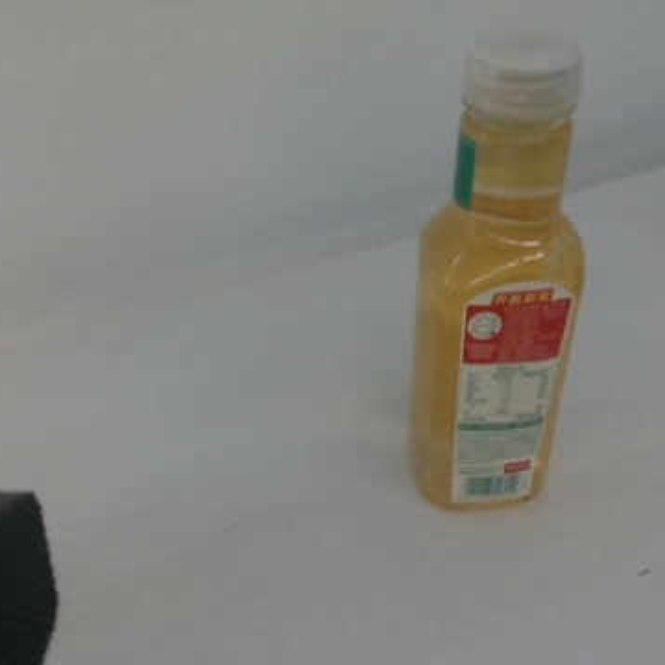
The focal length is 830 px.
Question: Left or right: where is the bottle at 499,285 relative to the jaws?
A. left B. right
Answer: B

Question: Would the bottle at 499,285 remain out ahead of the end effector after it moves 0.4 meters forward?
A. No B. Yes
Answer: A

